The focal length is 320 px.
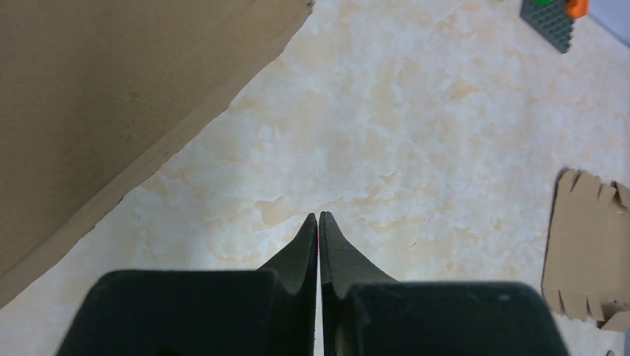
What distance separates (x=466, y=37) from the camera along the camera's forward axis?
17.92 inches

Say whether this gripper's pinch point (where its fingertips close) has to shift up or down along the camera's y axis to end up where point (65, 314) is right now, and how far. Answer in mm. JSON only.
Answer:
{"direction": "down", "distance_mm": 88}

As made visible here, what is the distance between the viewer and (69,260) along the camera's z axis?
9.90 inches

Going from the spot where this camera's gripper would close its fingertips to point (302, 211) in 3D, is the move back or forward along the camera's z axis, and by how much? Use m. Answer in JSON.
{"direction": "forward", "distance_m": 0.190}

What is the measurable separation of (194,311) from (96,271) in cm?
29.1

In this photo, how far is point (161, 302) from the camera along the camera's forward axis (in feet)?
0.106

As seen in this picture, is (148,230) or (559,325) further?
(559,325)

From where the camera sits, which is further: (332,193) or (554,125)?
(554,125)

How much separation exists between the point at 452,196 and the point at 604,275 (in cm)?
43.1

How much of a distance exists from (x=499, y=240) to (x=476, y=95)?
21.9cm

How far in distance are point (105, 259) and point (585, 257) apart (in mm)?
738

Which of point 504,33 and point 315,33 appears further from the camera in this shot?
point 504,33

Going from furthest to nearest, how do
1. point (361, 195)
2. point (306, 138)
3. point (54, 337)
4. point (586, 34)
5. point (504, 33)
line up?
1. point (586, 34)
2. point (504, 33)
3. point (361, 195)
4. point (306, 138)
5. point (54, 337)

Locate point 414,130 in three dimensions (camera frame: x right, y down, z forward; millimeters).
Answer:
(121, -61, 409)

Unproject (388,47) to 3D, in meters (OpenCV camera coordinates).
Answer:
(0.084, -0.161, 0.394)

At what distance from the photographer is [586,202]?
58.4cm

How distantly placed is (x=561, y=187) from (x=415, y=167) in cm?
32.6

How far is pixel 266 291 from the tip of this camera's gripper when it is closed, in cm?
11.6

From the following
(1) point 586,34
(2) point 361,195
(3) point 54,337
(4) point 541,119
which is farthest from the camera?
(1) point 586,34

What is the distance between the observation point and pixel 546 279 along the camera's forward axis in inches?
20.76

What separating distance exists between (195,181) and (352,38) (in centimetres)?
23.7

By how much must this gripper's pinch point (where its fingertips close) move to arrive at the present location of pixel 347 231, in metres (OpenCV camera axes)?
(0.030, 0.041, 0.213)

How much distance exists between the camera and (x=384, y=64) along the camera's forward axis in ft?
1.280

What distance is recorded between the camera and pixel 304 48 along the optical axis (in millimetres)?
344

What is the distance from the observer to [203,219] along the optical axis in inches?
11.66

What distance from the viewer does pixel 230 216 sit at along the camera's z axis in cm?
30.7

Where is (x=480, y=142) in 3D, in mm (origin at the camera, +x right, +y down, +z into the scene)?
(232, -52, 464)
